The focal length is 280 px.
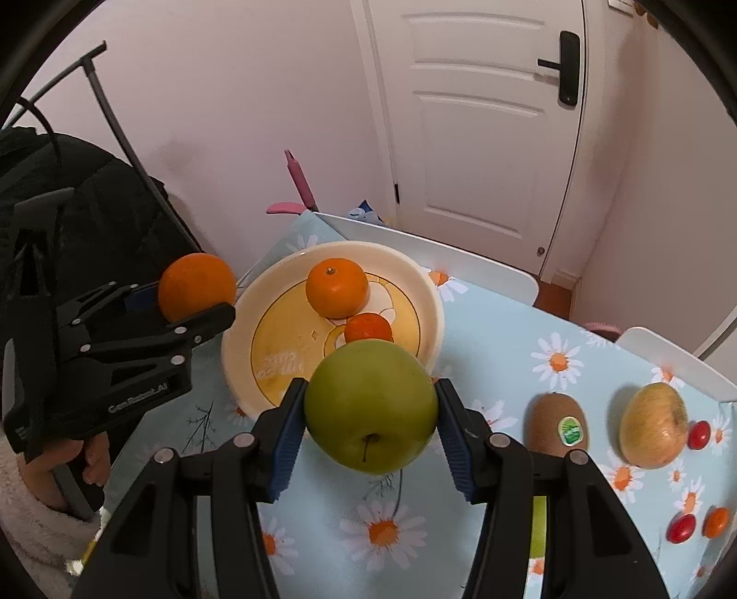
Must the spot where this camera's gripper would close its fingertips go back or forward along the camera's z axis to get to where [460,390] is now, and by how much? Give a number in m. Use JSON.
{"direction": "forward", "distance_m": 0.087}

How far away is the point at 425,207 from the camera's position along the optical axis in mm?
1272

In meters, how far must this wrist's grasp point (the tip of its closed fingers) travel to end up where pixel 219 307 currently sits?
0.111

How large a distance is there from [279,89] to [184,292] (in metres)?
0.791

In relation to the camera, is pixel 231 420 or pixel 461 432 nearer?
pixel 461 432

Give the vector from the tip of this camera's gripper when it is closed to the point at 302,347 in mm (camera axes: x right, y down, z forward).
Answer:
(-63, -5, 128)

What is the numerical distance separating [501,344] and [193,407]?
30.8 centimetres

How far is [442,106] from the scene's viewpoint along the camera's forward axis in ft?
2.691

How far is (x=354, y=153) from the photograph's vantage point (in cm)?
100.7

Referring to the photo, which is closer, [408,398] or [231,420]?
[408,398]

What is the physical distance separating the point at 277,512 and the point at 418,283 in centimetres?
23.2

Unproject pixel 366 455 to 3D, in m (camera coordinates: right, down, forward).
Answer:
(-0.001, 0.051, 0.093)

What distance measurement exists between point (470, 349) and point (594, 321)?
2.618 ft

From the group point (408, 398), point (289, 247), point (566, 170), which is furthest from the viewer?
point (566, 170)

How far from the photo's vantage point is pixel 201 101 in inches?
17.42

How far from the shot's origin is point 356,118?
92.1 centimetres

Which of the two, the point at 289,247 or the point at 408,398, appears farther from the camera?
the point at 289,247

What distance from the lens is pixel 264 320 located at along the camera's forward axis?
281 millimetres

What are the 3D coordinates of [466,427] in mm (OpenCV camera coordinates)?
(30, 35, 79)

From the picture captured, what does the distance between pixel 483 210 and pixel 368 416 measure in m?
1.228

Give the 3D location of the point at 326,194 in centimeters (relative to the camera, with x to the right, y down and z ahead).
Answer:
(-15.8, -44.5, 98.4)

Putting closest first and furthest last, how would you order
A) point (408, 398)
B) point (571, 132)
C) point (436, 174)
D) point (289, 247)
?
point (408, 398) < point (289, 247) < point (571, 132) < point (436, 174)

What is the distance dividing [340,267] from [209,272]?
11.5 centimetres

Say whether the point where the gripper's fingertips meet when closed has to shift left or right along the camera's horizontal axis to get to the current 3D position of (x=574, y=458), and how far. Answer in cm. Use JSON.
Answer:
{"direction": "right", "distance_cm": 5.7}

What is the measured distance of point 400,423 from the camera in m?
0.088

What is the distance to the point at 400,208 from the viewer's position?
1.358 meters

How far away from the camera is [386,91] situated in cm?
86.9
